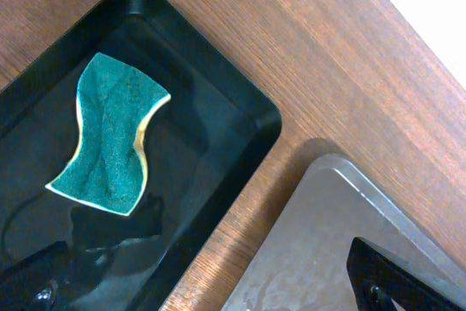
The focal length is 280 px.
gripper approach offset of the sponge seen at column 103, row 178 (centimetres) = 11.6
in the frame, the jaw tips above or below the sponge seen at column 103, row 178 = below
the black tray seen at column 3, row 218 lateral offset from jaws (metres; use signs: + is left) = +0.163
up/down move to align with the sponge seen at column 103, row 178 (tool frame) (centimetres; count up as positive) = -3.9
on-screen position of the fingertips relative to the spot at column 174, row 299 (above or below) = above
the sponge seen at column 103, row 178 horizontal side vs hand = left
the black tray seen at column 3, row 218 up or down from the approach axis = down
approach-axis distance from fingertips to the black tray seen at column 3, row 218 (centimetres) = 10.2
